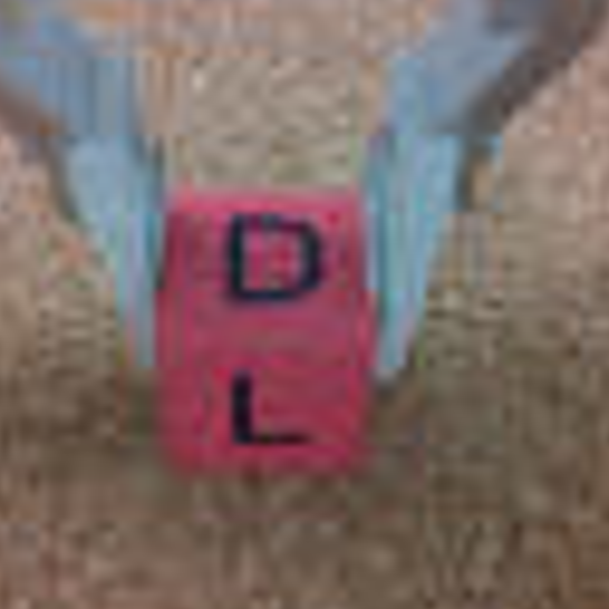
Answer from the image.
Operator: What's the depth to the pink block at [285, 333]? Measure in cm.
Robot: Looks like 15.9 cm.
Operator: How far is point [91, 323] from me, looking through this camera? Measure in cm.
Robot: It's roughly 19.8 cm from the lens.
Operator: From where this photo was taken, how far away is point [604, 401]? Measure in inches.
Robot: Point [604, 401] sits about 7.5 in away.
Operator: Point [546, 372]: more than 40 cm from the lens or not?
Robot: no
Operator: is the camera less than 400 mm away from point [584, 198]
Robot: yes
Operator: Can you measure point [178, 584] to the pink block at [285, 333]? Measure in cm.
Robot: approx 4.5 cm
